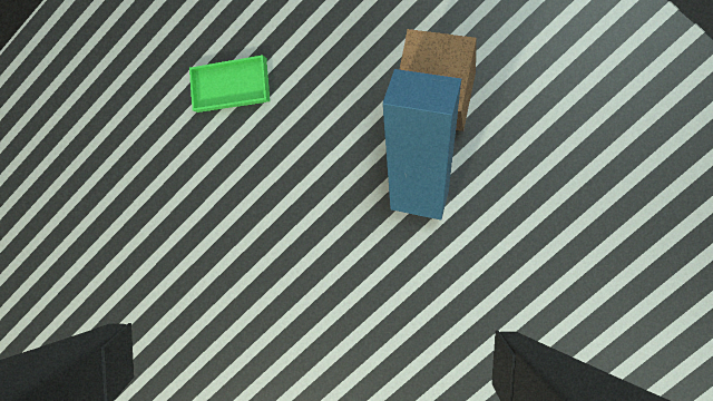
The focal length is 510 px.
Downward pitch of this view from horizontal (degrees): 77
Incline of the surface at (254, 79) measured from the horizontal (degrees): 0
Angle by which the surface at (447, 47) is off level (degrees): 0
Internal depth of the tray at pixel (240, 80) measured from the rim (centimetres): 0.8
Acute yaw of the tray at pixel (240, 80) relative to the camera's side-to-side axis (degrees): 5
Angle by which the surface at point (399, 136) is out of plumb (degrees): 30
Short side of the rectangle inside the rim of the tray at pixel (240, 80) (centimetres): 4.1
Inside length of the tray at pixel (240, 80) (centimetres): 7.8
